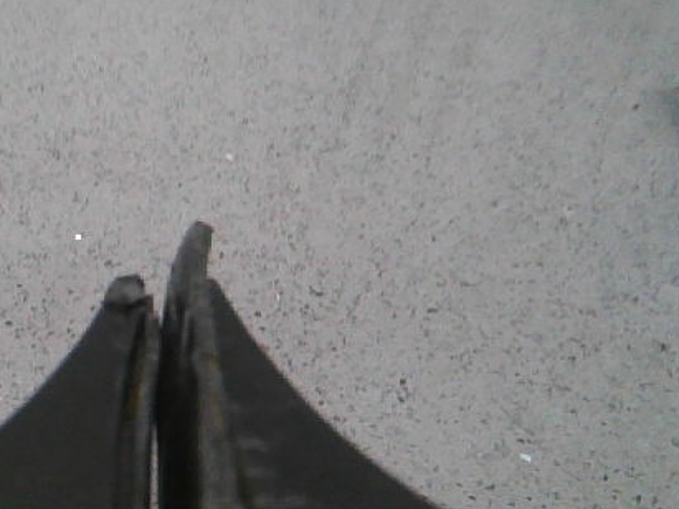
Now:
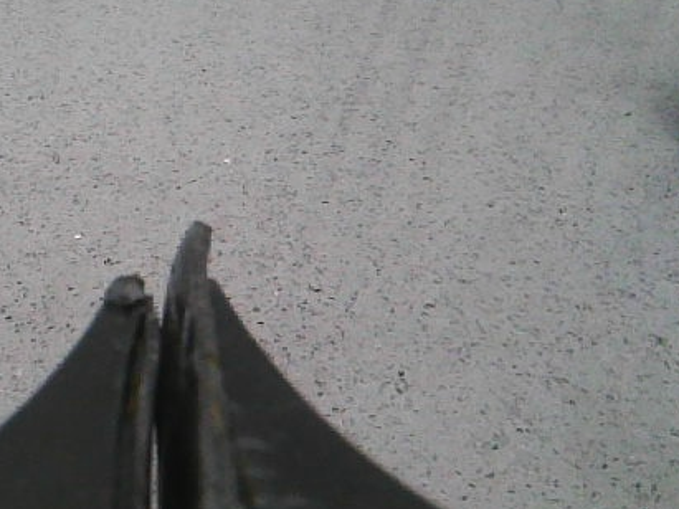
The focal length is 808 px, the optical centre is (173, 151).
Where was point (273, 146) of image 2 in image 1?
[275, 140]
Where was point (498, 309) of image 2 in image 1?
[500, 314]
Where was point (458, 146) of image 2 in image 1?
[463, 140]
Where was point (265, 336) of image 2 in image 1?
[266, 341]
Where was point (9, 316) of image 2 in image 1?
[9, 321]
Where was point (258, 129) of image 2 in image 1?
[261, 122]
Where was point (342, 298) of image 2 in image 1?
[344, 302]
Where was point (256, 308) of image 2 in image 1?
[258, 312]
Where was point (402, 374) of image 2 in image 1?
[403, 382]
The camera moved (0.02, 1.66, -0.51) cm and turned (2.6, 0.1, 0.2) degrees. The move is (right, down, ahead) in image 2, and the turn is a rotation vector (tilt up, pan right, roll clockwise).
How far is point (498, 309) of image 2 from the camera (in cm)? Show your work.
Same point in image 1: (500, 314)
Lens distortion: small
Corrected for the turn = (500, 314) rotated by (-2.6, -0.1, -0.2) degrees = (502, 351)
Parallax in y = 351 - 309 = 42 px
Pixels from centre = 351 - 151 = 200 px
Depth = (focal length * move down - pixels from centre * move ahead) / parallax = (808 * 1.66 - 200 * (-0.51)) / 42 = (1341.28 - (-102)) / 42 = 1443.28 / 42 = 34.4 cm
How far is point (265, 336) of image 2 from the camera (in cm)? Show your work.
Same point in image 1: (266, 341)
Lens distortion: small
Corrected for the turn = (266, 341) rotated by (-2.6, -0.1, -0.2) degrees = (266, 380)
Parallax in y = 380 - 336 = 44 px
Pixels from centre = 380 - 151 = 229 px
Depth = (focal length * move down - pixels from centre * move ahead) / parallax = (808 * 1.66 - 229 * (-0.51)) / 44 = (1341.28 - (-116.79)) / 44 = 1458.07 / 44 = 33.1 cm
